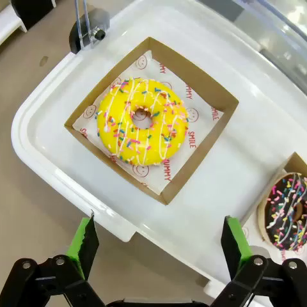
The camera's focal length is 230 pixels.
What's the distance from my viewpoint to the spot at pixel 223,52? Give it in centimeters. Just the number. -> 28.2
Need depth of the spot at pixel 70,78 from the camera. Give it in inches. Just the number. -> 9.3
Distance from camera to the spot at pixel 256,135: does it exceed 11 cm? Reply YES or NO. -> YES
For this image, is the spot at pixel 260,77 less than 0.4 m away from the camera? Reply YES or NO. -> YES
